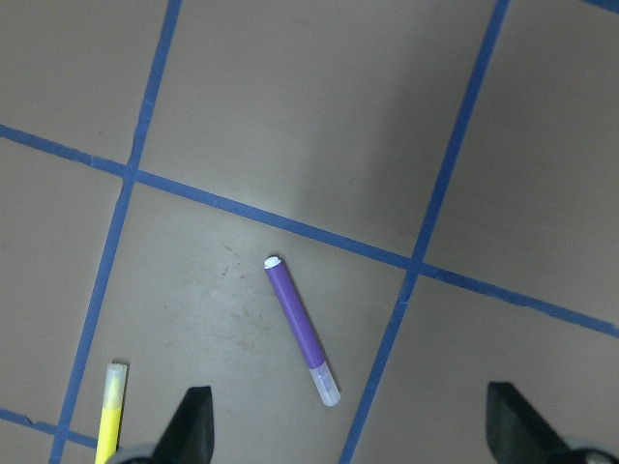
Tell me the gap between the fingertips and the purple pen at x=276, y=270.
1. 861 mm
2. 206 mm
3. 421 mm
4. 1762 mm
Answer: 2
